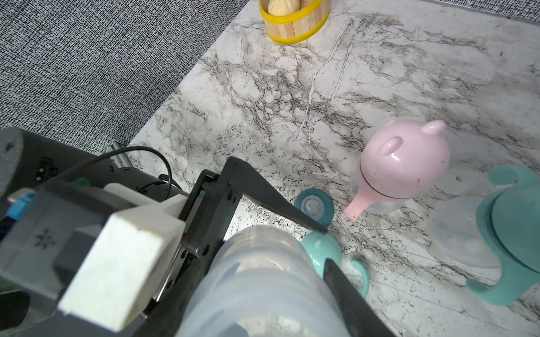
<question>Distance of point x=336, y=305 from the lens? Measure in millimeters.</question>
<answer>Point x=336, y=305 sits about 76 millimeters away.</answer>
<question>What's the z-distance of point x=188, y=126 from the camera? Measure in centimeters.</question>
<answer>I'd say 50.8 centimeters.</answer>
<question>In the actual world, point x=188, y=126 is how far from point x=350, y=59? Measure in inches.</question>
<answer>Estimated: 16.7 inches.</answer>
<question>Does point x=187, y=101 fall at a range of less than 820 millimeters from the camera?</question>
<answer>yes</answer>
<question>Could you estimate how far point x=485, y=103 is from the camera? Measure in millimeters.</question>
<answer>It's about 323 millimeters away.</answer>
